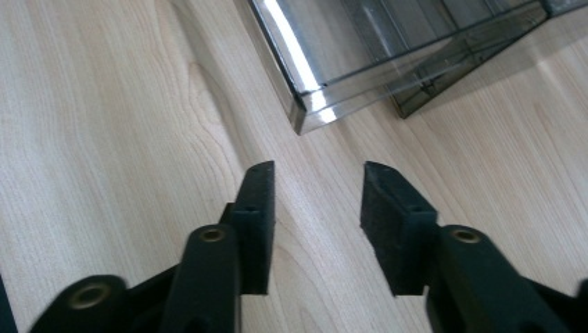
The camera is 7.2 in above the table.
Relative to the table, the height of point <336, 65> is 0.0 in.
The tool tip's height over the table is 2.9 in.
